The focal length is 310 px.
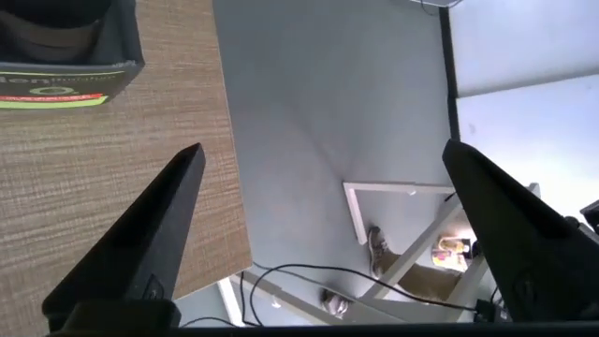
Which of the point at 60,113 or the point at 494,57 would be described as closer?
the point at 60,113

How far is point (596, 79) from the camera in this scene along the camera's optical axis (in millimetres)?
1794

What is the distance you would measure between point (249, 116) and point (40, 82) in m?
1.070

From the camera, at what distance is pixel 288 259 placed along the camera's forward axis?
4.329 feet

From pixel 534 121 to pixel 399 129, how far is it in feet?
3.255

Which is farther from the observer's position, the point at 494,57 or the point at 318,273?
the point at 494,57

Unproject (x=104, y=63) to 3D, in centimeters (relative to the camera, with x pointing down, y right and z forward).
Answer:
(-4.3, -8.0, 12.5)

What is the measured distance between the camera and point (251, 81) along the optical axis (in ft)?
3.932

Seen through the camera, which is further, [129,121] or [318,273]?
[318,273]

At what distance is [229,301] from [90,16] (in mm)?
1155

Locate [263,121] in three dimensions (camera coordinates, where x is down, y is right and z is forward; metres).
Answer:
(-0.185, -0.141, 1.231)

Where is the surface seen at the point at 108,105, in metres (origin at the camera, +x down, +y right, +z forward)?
(-0.046, -0.140, 0.223)

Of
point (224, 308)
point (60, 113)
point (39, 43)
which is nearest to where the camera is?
point (39, 43)

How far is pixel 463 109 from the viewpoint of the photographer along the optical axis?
232.6 centimetres

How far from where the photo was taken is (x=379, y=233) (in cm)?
172.1

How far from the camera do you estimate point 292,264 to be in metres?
1.312

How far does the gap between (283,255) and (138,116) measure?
1.142 m

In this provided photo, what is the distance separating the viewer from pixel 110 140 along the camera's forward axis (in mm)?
224

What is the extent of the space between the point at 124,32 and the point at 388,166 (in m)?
1.783

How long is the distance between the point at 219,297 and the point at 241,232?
3.175 ft

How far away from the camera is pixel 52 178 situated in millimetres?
201

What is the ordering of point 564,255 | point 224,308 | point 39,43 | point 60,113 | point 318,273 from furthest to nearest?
1. point 318,273
2. point 224,308
3. point 60,113
4. point 39,43
5. point 564,255

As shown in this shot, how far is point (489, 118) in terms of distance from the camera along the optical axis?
2.218 metres
